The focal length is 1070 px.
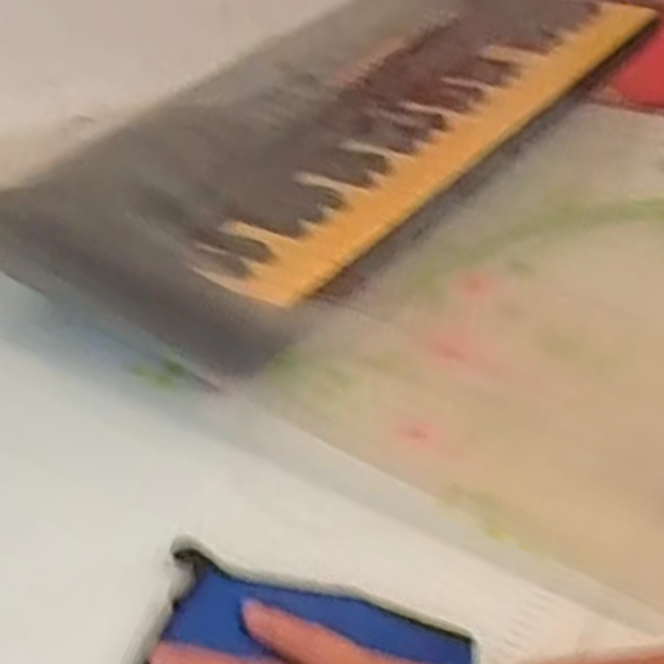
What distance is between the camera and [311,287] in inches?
27.92

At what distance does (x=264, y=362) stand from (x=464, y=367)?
0.129 metres

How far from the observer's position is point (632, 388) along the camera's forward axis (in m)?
0.692

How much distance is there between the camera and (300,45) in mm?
967

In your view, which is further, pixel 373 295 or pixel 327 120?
pixel 327 120

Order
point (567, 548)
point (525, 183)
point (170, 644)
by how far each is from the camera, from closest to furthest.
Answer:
point (170, 644) < point (567, 548) < point (525, 183)

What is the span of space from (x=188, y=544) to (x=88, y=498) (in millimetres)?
86

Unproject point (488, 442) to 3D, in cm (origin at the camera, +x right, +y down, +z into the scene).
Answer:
(9.5, 6.7, 64.0)

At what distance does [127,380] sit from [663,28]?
0.683 meters

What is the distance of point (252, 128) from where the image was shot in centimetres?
84.8

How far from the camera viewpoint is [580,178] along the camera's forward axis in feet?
2.933

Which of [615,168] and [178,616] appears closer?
[178,616]

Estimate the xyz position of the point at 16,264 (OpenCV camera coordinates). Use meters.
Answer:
(-0.224, -0.047, 0.765)

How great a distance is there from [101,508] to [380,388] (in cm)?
18.5

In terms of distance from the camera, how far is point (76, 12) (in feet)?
3.669

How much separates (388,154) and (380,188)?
0.046 meters

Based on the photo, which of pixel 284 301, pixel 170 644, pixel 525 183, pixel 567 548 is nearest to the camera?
pixel 170 644

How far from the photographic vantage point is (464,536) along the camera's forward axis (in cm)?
57.5

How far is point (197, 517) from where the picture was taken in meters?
0.599

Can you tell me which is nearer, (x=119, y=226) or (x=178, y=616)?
(x=178, y=616)

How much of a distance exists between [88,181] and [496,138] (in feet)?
1.144

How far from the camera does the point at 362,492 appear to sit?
614 mm

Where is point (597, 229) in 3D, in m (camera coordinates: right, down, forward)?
(0.203, -0.077, 0.827)
